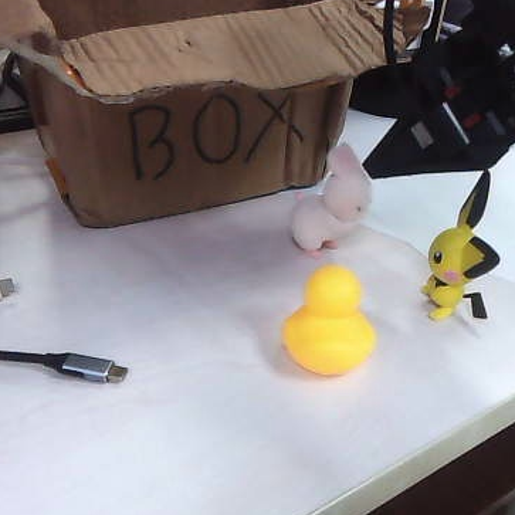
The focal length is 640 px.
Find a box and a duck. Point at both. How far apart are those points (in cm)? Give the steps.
Box: at (189, 85), depth ≈ 29.2 cm
Duck: at (328, 336), depth ≈ 29.6 cm
Offset across the image ≈ 13.0 cm
Depth offset = 29.6 − 29.2 = 0.4 cm
Distance = √(offset across the image² + depth offset²) = √(13.0² + 0.4²) = 13.0 cm
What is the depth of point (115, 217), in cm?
39.5
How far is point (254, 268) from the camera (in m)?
0.380
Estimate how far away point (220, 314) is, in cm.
34.3
